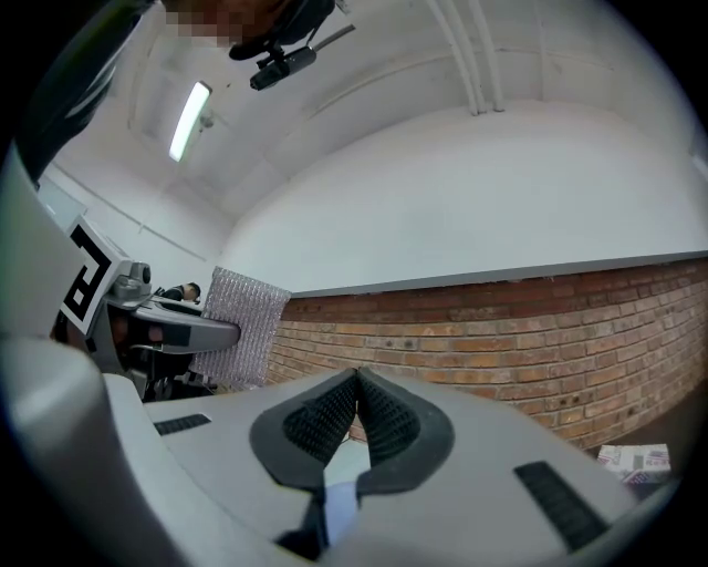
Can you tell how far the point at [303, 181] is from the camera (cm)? That's 165.9 centimeters.
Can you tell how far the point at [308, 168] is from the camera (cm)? That's 179.6 centimeters.
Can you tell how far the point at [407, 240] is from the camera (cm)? That's 68.3 centimeters.
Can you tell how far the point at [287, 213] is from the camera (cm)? That's 147.7 centimeters.
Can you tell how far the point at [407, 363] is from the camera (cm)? That's 61.7 centimeters.
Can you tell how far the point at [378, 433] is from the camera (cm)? That's 7.4 centimeters.
